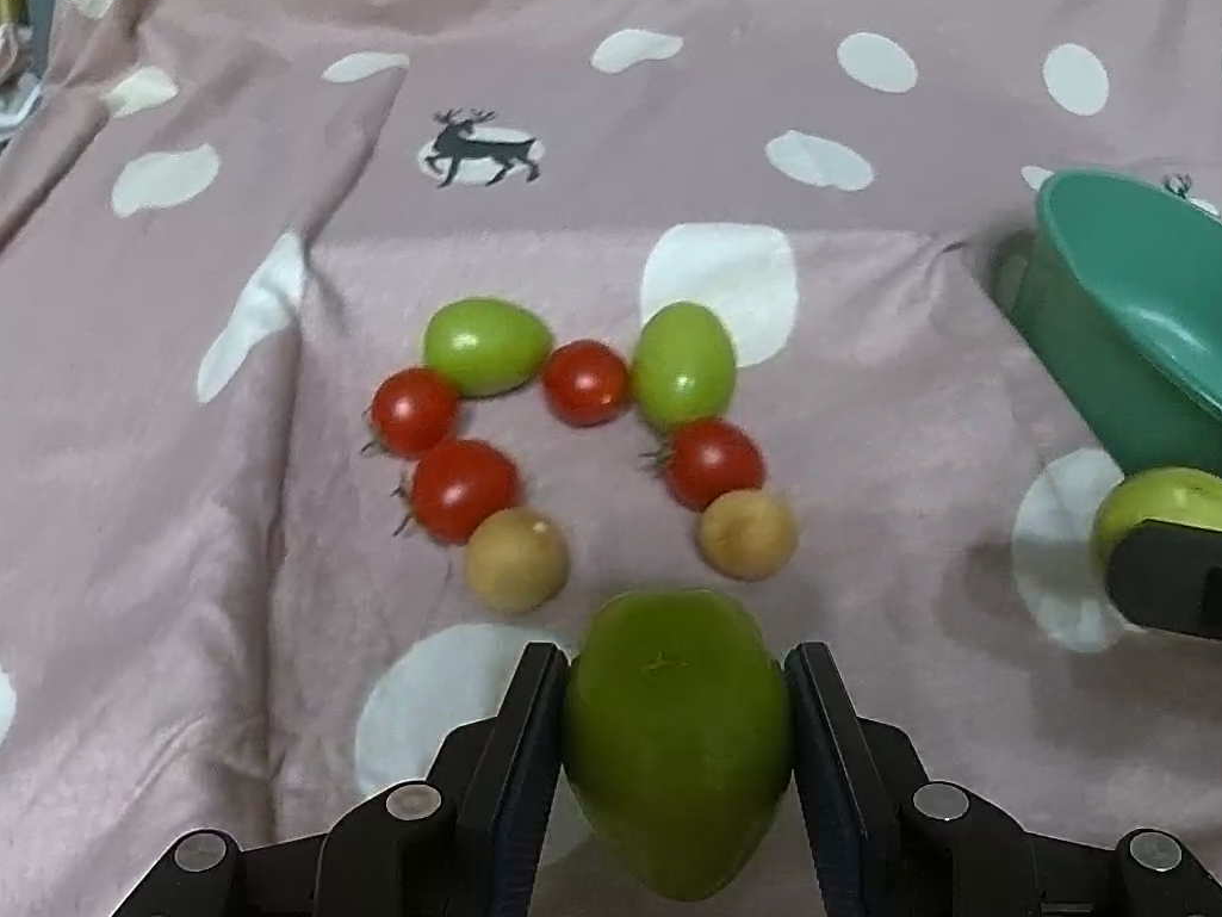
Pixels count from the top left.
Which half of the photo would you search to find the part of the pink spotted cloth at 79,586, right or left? Left
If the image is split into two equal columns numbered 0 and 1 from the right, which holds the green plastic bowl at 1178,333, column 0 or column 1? Column 0
